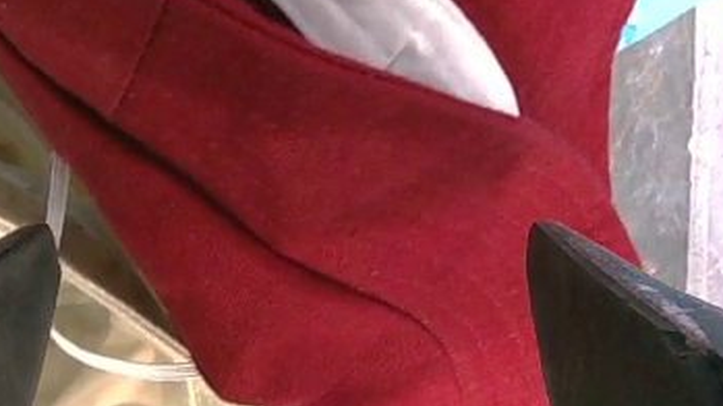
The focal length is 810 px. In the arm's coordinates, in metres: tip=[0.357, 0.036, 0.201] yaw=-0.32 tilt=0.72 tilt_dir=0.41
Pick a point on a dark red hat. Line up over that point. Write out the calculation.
Dark red hat: pixel (326, 214)
Where the gripper would land: (282, 239)
Offset right in the image ≈ 0.008 m
Offset up in the image ≈ 0.004 m
Image right, in the arm's axes = (cos(yaw), sin(yaw)) = (cos(-0.32), sin(-0.32)) = (0.949, -0.315)
Image up, in the arm's axes = (-sin(yaw), cos(yaw)) = (0.315, 0.949)
Move = offset right * image right + offset up * image up = 0.008 * (0.949, -0.315) + 0.004 * (0.315, 0.949) = (0.009, 0.001) m
Target = tip + move = (0.357, 0.036) + (0.009, 0.001) = (0.366, 0.037) m
Length of the move = sqrt(0.009^2 + 0.001^2) = 0.009 m
Already lined up (within 0.02 m)? 0.009 < 0.02, so yes
